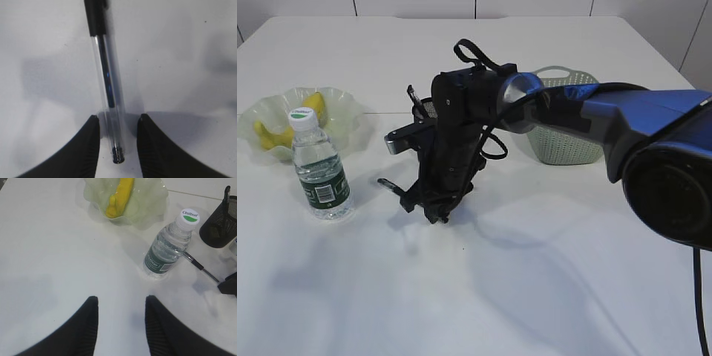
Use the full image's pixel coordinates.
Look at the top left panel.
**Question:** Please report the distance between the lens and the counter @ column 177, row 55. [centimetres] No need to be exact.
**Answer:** 11

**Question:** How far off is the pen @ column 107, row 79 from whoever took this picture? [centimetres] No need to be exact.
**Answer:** 12

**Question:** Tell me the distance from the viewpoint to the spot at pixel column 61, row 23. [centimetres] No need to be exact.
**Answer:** 12

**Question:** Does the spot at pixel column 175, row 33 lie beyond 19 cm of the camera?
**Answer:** no

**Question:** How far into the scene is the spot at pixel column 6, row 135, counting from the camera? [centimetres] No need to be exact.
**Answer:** 13

